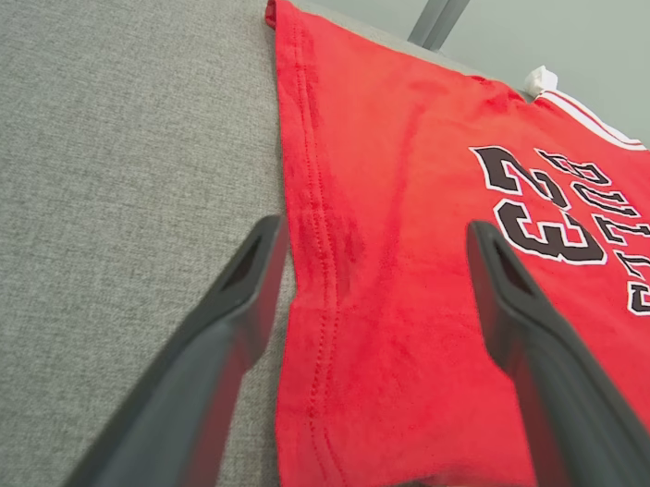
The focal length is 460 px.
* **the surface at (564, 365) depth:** 6.6 cm.
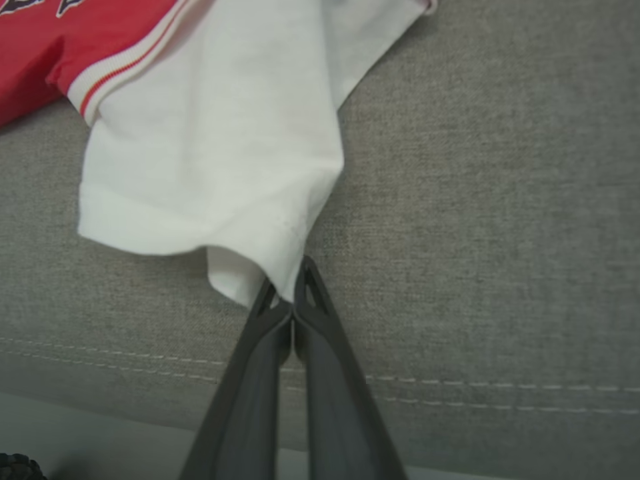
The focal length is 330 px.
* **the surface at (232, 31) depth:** 9.7 cm.
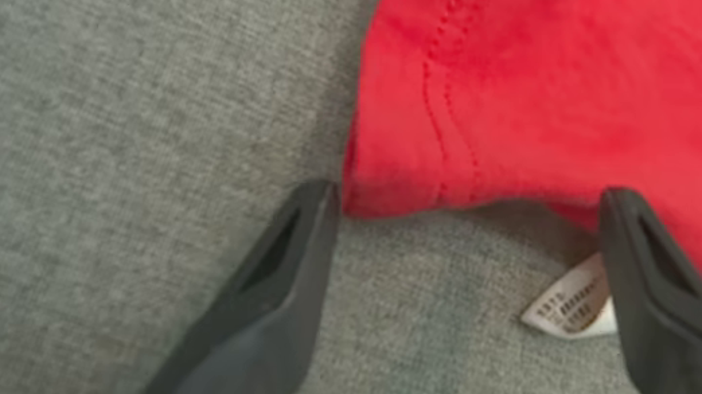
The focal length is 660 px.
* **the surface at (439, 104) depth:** 11.1 cm.
